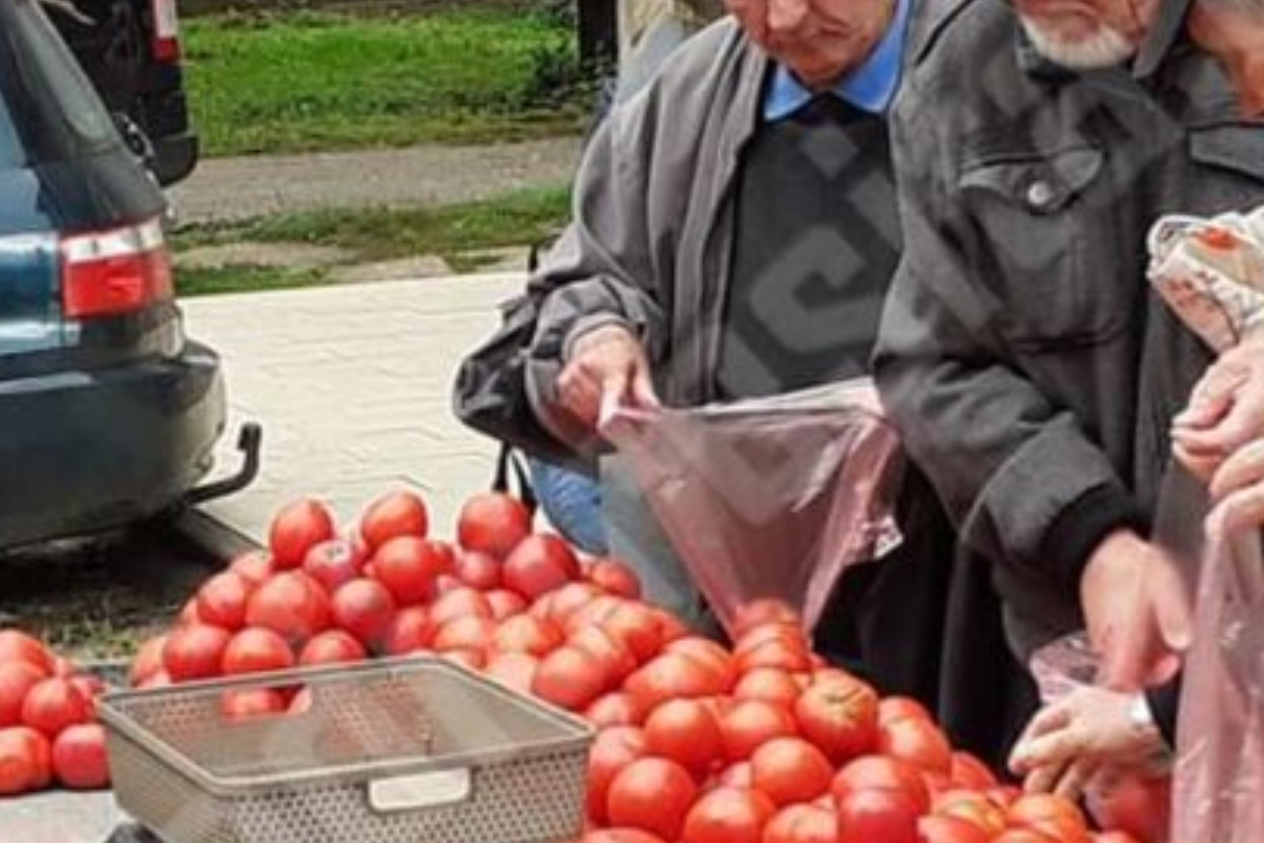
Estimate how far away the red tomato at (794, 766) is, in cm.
311.5
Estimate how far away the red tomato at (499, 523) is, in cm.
411.7
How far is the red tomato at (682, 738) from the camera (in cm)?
323.0
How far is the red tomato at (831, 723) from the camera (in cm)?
326.0
